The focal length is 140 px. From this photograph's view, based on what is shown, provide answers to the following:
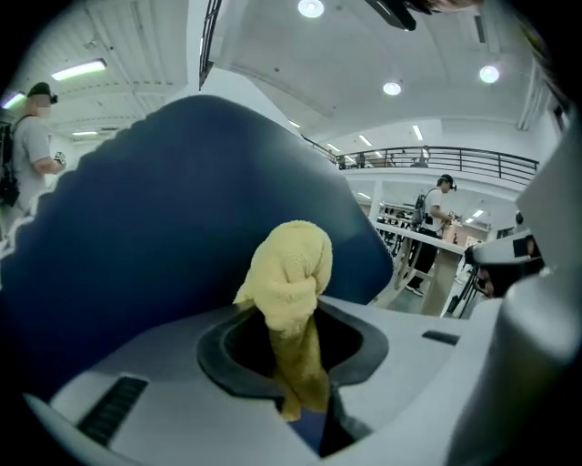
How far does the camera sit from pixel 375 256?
0.250 metres

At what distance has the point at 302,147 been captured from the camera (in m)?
0.154

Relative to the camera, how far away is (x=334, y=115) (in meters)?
5.532

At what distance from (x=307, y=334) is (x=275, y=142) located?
0.172 meters

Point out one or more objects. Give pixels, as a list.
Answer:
- bunched-up yellow cloth (288, 268)

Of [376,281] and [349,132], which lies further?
[349,132]

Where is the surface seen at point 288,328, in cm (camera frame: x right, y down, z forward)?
(-0.1, 6.2, 7.6)

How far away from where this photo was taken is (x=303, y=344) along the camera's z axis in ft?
0.267

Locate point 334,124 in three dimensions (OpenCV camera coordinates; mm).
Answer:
(2301, -5552, 5961)

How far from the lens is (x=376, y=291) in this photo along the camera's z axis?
256mm

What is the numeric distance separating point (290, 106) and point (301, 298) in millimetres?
8471

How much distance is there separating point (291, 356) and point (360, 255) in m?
0.198

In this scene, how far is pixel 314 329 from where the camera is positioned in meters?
0.083

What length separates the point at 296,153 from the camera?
0.148 metres

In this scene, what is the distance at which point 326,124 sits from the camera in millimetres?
6230

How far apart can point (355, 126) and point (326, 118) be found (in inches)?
63.08

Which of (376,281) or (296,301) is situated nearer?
(296,301)
